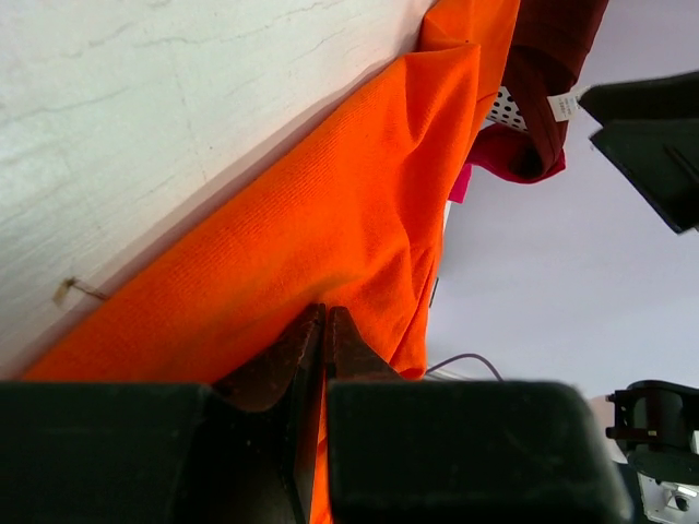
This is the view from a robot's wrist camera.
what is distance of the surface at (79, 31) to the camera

0.045 m.

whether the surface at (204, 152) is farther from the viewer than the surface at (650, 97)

Nope.

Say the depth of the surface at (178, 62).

0.059 m.

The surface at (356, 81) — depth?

0.128 m.

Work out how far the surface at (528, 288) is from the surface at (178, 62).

0.842 m.

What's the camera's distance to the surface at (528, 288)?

0.809 m.

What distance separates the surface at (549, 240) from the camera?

0.734 m.

